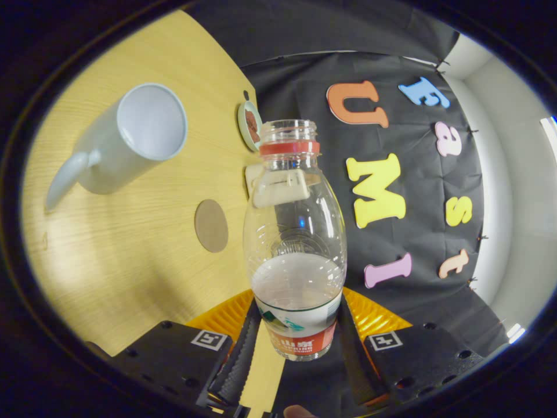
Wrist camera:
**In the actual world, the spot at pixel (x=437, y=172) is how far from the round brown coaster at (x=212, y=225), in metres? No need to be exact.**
approximately 1.08 m

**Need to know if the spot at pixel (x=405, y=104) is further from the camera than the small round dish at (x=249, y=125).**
yes

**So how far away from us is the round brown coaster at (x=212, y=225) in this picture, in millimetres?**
approximately 321 mm

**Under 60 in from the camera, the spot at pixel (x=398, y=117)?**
yes

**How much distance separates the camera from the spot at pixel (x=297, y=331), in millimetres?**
approximately 96 mm

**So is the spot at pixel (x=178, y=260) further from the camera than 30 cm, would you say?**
no

